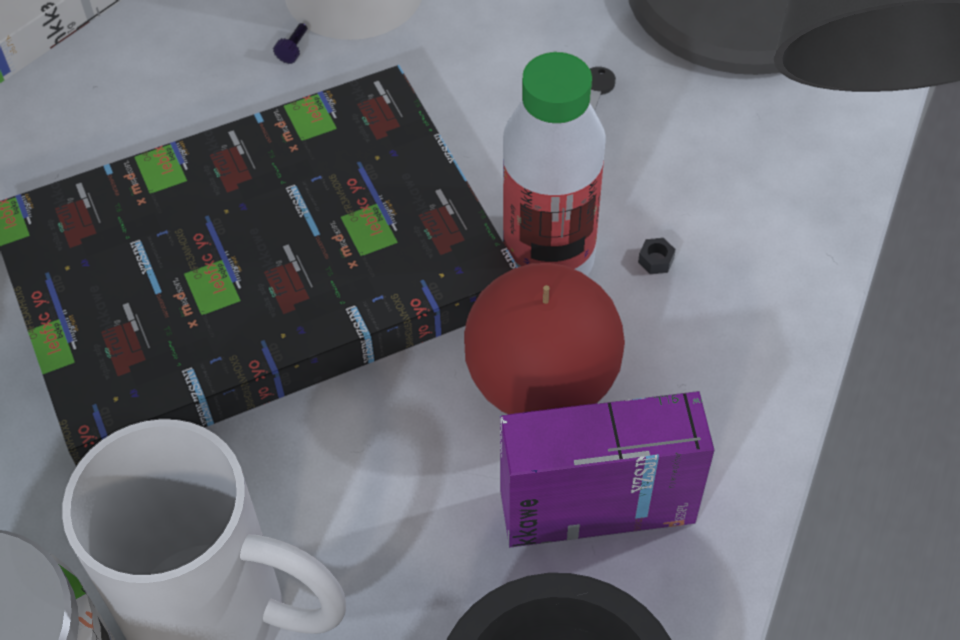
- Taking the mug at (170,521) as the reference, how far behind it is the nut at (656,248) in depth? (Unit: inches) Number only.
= 4.4
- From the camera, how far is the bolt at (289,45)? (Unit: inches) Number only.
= 31.0
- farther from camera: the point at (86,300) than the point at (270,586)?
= Yes
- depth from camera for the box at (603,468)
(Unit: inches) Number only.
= 22.9
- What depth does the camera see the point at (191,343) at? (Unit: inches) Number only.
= 26.4
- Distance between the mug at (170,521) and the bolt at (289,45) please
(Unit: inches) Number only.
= 11.7
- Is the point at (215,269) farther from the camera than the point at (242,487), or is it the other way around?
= point at (215,269)
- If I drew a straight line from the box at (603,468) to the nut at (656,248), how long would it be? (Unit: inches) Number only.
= 6.8
